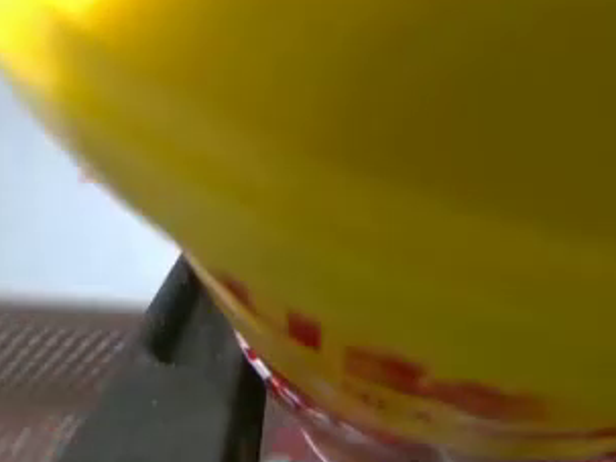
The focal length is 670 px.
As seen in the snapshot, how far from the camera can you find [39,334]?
1.313 ft

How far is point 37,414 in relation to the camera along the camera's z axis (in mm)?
426

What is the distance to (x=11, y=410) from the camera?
0.43 m

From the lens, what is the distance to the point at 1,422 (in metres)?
0.43

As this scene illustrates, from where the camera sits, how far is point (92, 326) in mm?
388
